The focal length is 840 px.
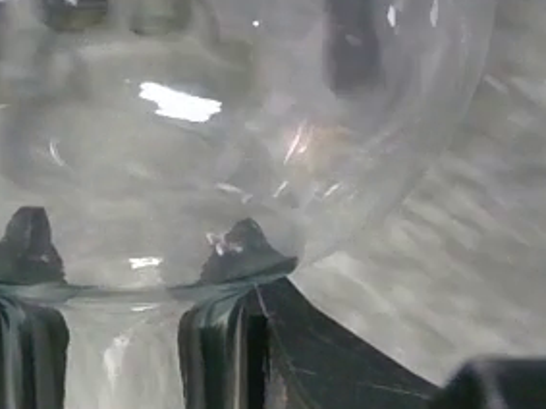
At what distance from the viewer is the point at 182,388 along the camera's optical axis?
0.358 ft

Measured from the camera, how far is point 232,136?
3.89 inches

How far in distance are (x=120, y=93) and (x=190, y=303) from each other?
0.096ft

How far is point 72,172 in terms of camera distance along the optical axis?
0.316 feet

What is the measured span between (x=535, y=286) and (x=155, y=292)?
274mm

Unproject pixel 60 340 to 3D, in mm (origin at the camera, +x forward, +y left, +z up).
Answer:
(107, 28, -18)

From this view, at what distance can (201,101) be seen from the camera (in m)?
0.097

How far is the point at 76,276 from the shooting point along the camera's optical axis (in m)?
0.101

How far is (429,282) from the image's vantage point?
35.6 centimetres

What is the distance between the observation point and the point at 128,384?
106 millimetres

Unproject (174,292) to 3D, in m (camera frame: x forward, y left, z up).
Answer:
(0.105, 0.013, -0.011)

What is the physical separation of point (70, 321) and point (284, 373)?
3.3 cm

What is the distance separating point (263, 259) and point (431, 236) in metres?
0.262

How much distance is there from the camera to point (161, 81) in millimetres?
96

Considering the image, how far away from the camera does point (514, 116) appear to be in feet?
1.192

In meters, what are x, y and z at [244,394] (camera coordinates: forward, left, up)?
(0.114, 0.004, -0.025)
